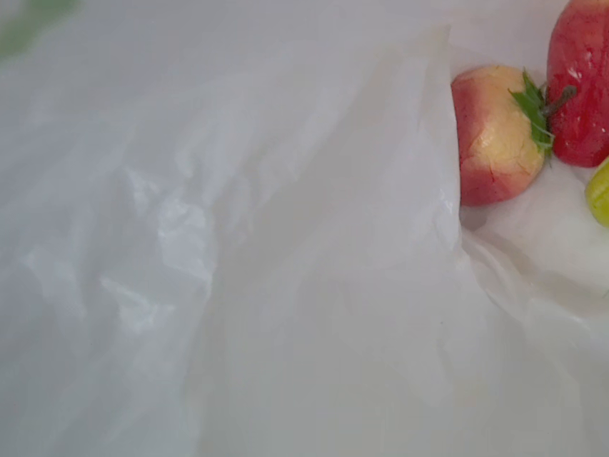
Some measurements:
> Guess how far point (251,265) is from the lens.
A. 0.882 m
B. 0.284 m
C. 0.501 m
B
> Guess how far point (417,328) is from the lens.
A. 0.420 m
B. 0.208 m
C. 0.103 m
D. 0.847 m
B
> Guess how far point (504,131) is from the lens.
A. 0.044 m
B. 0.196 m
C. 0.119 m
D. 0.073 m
B
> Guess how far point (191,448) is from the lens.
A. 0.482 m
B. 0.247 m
B
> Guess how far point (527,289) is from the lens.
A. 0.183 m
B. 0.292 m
A
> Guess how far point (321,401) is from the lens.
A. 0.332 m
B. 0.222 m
B
